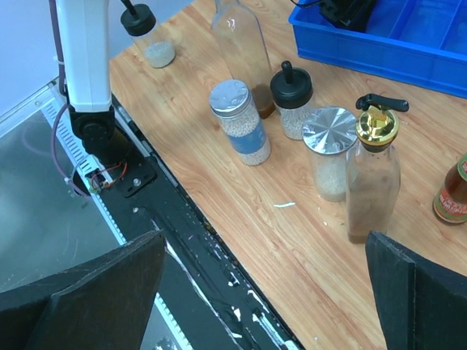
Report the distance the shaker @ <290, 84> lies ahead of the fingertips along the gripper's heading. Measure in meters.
Approx. 0.369 meters.

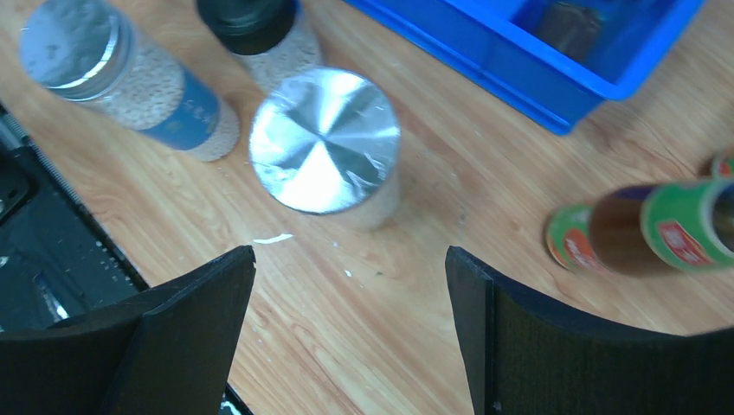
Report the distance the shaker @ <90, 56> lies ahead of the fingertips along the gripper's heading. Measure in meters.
Approx. 0.101 meters.

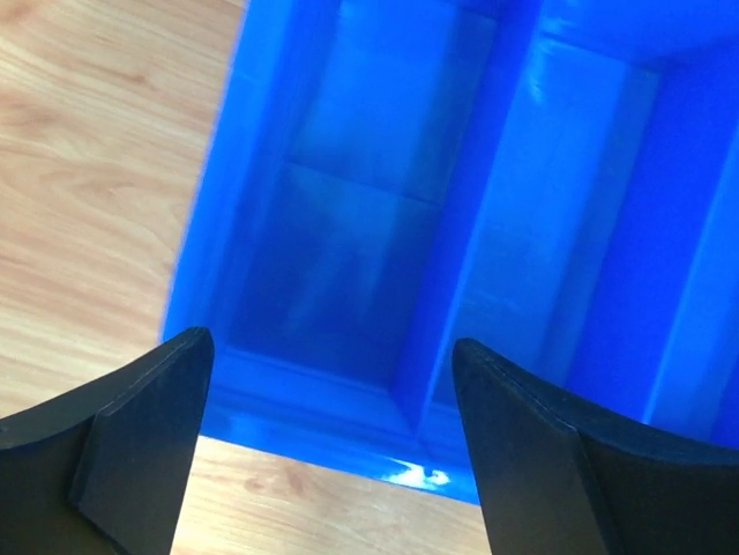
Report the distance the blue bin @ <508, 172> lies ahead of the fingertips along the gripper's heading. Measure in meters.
Approx. 0.109 meters.

